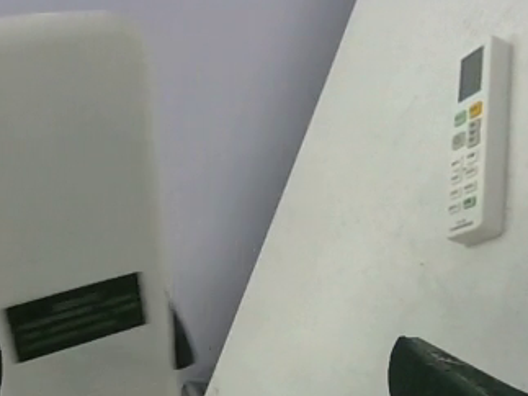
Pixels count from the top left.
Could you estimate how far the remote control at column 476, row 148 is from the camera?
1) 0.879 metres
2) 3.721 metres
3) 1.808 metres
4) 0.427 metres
4
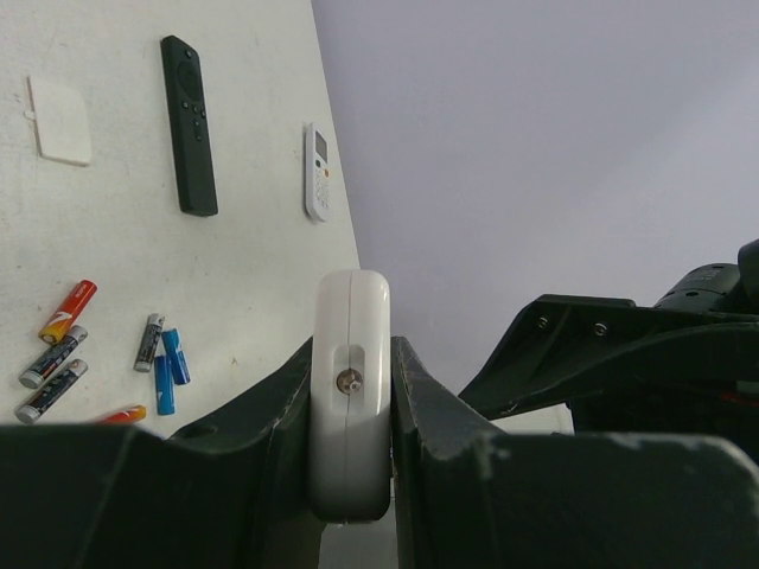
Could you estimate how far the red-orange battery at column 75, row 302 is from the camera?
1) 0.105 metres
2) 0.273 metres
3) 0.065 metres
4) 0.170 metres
2
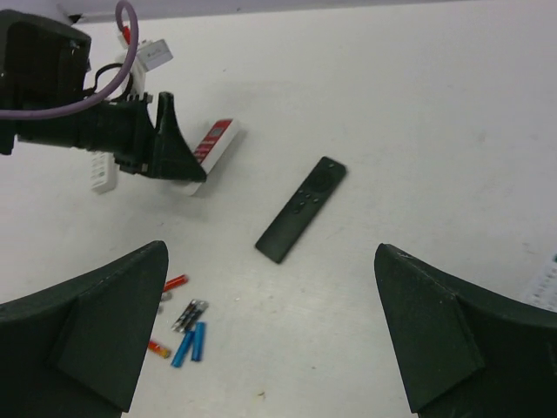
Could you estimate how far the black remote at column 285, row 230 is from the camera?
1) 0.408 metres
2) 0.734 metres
1
